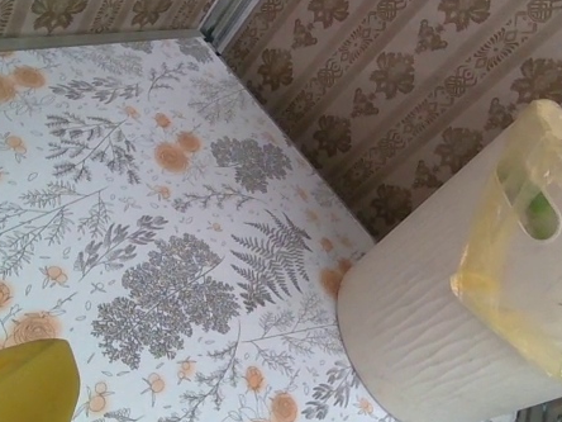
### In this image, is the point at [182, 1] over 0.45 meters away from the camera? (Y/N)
Y.

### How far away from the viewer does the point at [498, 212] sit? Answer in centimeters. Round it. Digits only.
40

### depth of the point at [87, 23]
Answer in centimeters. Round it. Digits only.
60

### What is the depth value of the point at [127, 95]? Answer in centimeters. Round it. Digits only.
57

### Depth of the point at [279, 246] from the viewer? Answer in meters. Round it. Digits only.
0.58

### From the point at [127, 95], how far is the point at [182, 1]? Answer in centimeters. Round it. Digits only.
22

